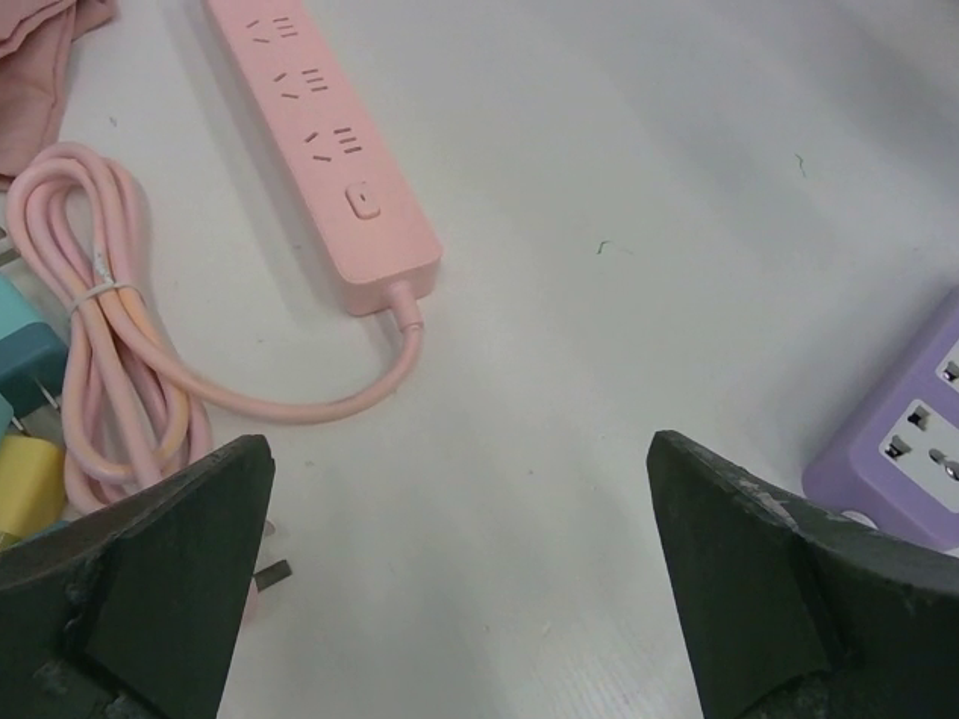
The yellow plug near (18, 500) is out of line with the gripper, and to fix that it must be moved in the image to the right.
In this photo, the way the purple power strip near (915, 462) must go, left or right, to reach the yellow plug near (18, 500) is left.
